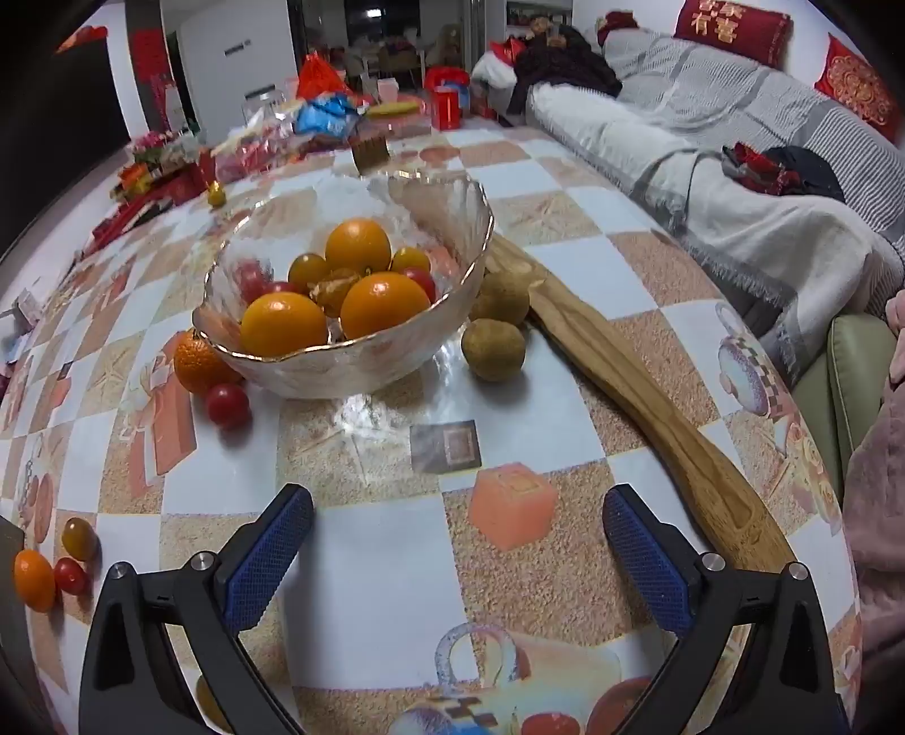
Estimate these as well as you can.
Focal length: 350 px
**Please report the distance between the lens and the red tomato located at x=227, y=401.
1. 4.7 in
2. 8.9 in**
1

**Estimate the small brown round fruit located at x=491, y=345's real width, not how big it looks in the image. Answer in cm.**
2.4 cm

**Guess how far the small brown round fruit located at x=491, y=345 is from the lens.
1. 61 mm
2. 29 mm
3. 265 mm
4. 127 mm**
4

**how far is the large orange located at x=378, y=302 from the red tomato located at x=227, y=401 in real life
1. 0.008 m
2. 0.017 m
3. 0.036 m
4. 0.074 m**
4

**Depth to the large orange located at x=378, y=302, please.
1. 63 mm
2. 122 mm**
2

